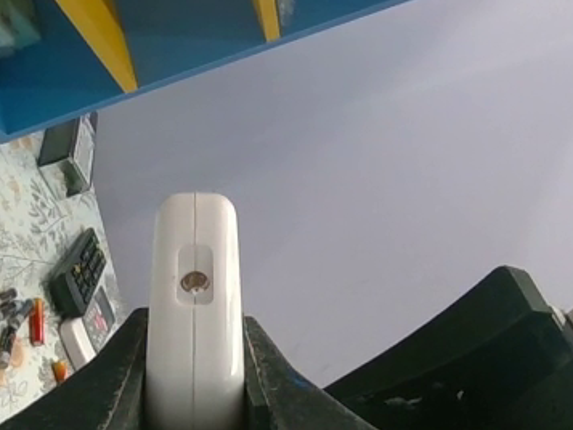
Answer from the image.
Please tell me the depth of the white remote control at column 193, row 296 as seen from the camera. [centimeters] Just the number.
11.0
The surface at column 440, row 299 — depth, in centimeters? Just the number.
83.2
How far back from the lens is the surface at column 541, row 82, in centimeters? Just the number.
88.9
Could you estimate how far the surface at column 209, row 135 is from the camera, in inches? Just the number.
35.4
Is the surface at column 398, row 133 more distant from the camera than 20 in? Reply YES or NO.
YES
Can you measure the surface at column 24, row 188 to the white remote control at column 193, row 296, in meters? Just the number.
0.539
